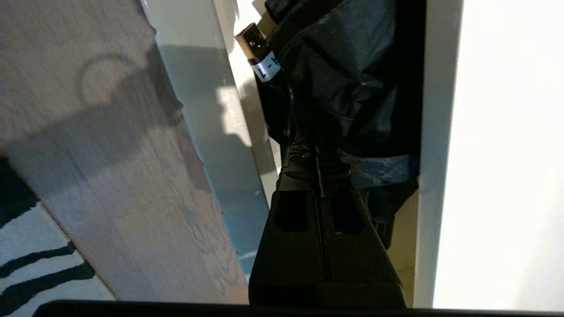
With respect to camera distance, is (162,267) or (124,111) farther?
(162,267)

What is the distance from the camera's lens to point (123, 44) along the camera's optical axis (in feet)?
1.43

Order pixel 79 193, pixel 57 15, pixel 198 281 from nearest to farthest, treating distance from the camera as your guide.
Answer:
pixel 57 15
pixel 79 193
pixel 198 281

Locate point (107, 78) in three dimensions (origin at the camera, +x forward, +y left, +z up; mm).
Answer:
(450, 279, 130)

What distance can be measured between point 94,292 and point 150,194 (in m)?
0.27

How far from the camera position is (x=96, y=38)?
1.393ft

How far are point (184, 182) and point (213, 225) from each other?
120 mm

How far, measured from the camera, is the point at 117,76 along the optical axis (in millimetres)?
452

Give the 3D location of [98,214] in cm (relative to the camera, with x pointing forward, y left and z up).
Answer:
(53.9, 35.2, -10.5)

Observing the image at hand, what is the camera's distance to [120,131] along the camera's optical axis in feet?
1.60

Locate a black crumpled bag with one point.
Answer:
(347, 84)

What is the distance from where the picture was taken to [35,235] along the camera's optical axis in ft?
1.70

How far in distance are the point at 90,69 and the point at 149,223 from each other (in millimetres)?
302

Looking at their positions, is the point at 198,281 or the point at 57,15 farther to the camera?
the point at 198,281

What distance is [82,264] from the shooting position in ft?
1.87

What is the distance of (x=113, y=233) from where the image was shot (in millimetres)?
562

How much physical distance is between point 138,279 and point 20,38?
49.2cm

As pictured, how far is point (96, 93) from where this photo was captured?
456 mm
